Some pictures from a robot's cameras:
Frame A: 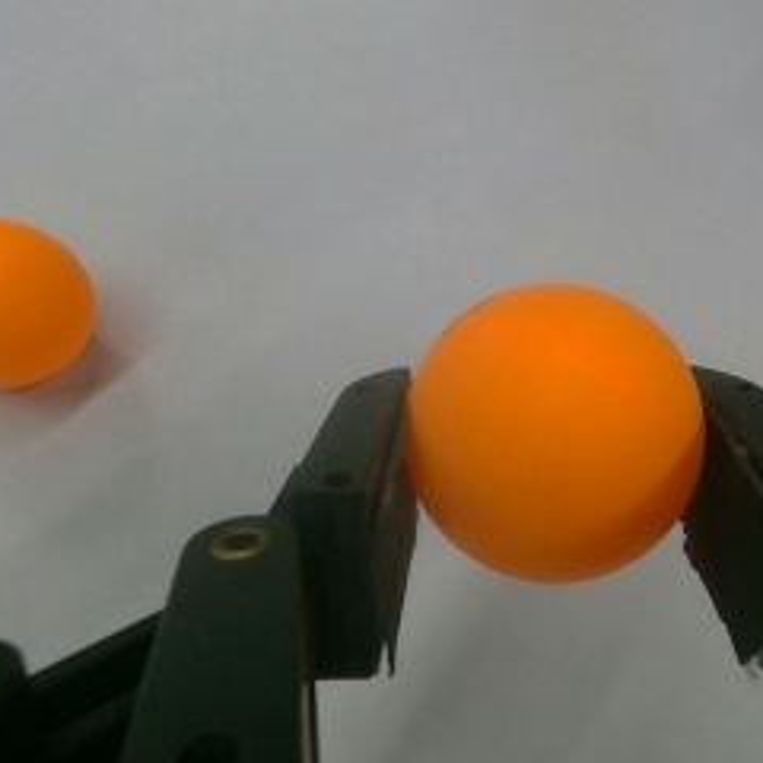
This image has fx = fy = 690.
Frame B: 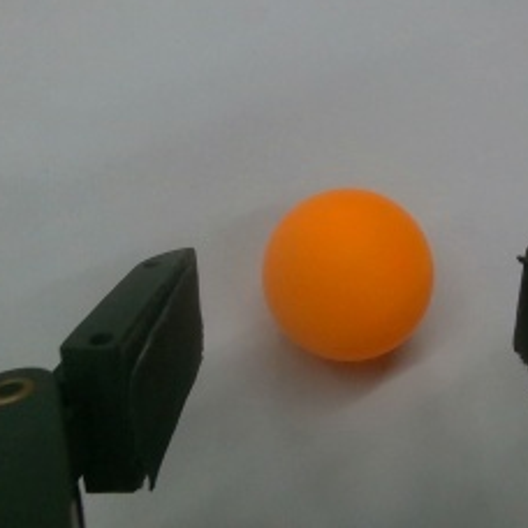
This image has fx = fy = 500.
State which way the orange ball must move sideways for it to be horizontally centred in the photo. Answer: left
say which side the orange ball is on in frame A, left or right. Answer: right
